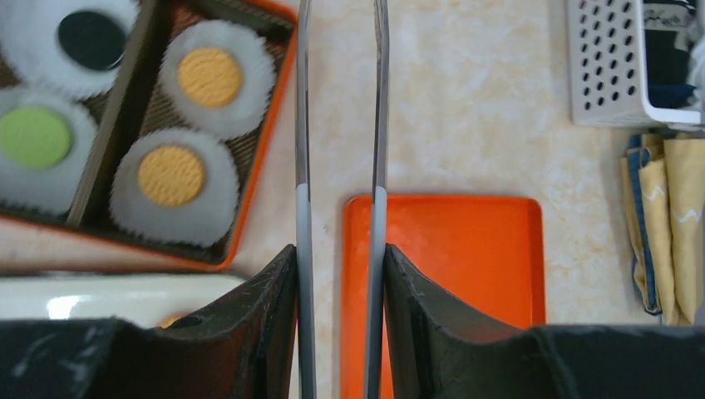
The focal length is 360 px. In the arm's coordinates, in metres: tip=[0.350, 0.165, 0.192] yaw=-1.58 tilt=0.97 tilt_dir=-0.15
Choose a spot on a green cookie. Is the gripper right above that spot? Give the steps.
Green cookie: at (35, 130)
Going straight down, the gripper lands at: (306, 242)
Offset right in the picture: about -0.204 m
Offset up in the picture: about 0.082 m
Picture right, in the arm's axes = (cos(yaw), sin(yaw)) = (cos(-1.58), sin(-1.58)) = (-0.009, -1.000)
Picture up, in the arm's axes = (-sin(yaw), cos(yaw)) = (1.000, -0.009)
Move = offset right * picture right + offset up * picture up = -0.204 * (-0.009, -1.000) + 0.082 * (1.000, -0.009) = (0.084, 0.203) m
Goal = tip + move = (0.350, 0.165) + (0.084, 0.203) = (0.434, 0.368) m
Length of the move = sqrt(0.084^2 + 0.203^2) = 0.220 m
Lined up (within 0.02 m)? 0.220 >= 0.02, so no
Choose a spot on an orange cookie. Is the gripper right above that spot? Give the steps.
Orange cookie: at (209, 68)
Going straight down, the gripper lands at: (306, 242)
Offset right in the picture: about -0.083 m
Offset up in the picture: about 0.139 m
Picture right, in the arm's axes = (cos(yaw), sin(yaw)) = (cos(-1.58), sin(-1.58)) = (-0.009, -1.000)
Picture up, in the arm's axes = (-sin(yaw), cos(yaw)) = (1.000, -0.009)
Move = offset right * picture right + offset up * picture up = -0.083 * (-0.009, -1.000) + 0.139 * (1.000, -0.009) = (0.140, 0.082) m
Goal = tip + move = (0.350, 0.165) + (0.140, 0.082) = (0.490, 0.247) m
Length of the move = sqrt(0.140^2 + 0.082^2) = 0.162 m
Lined up (within 0.02 m)? 0.162 >= 0.02, so no
